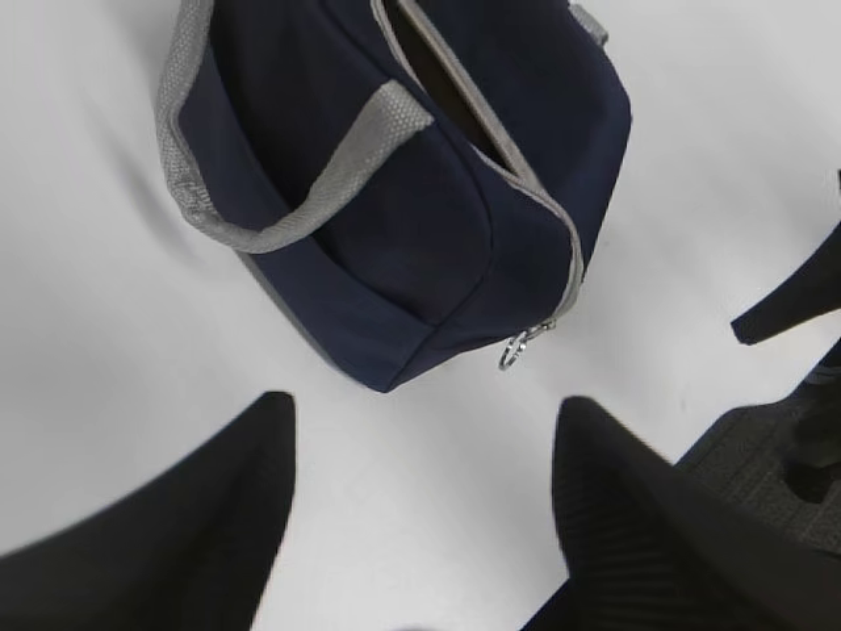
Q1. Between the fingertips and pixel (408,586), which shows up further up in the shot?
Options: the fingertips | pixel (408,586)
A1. the fingertips

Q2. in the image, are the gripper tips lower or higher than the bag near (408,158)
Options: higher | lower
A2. lower

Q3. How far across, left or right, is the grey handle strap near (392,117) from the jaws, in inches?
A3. Left: 0.5 in

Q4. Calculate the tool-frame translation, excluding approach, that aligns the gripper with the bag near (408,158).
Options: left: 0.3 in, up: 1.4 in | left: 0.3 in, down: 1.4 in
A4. left: 0.3 in, up: 1.4 in

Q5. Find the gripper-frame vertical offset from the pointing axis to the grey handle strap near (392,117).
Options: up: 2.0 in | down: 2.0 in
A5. up: 2.0 in

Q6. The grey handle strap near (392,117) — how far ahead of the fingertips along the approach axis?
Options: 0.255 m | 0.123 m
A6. 0.123 m

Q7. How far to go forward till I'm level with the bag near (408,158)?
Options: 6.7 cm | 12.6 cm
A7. 12.6 cm

